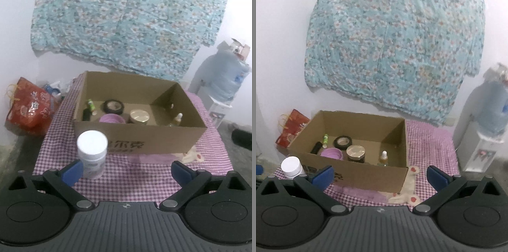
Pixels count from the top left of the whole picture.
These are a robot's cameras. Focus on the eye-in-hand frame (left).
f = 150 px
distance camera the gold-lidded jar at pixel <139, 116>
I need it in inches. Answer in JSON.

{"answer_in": 15.8}

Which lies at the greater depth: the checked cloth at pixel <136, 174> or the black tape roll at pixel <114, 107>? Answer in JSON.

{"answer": "black tape roll"}

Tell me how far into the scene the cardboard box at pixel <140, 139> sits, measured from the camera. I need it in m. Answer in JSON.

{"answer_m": 0.309}

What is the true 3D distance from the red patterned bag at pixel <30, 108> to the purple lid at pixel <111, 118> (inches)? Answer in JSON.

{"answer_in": 20.7}

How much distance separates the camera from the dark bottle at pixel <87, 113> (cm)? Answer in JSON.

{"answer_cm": 40.2}

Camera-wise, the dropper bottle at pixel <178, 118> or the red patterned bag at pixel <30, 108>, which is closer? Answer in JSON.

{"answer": "dropper bottle"}

